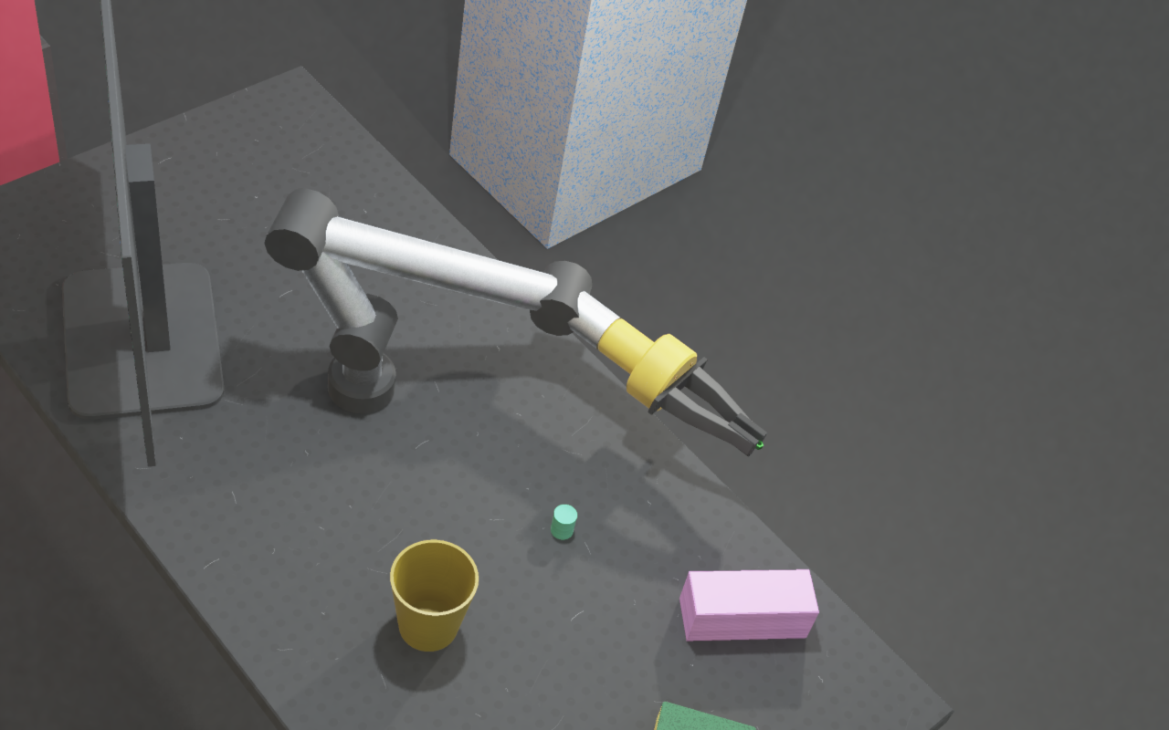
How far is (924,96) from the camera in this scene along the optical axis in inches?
130.39

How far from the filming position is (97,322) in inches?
70.93

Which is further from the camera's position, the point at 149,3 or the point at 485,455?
the point at 149,3

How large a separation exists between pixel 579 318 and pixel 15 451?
1.123 meters

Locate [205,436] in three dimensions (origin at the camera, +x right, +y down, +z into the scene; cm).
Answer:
(-42.1, 8.0, 173.4)

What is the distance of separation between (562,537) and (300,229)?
1.437ft

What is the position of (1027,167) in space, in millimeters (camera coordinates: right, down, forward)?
(913, -407, 3210)

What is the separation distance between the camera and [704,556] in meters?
1.726

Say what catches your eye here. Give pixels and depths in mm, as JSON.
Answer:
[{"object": "cylinder", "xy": [563, 522], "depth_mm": 1690}, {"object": "monitor", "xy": [104, 307], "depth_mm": 1817}]

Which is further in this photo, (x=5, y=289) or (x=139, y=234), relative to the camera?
(x=5, y=289)

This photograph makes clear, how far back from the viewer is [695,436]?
263.5cm

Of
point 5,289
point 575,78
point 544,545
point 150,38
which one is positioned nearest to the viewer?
point 544,545

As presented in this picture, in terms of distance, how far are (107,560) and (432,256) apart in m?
0.941

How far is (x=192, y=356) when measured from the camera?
1.790m

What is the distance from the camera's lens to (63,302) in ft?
5.953

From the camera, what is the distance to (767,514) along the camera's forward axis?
8.377 ft

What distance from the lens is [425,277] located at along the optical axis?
1.686 meters

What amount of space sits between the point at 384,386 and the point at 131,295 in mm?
431
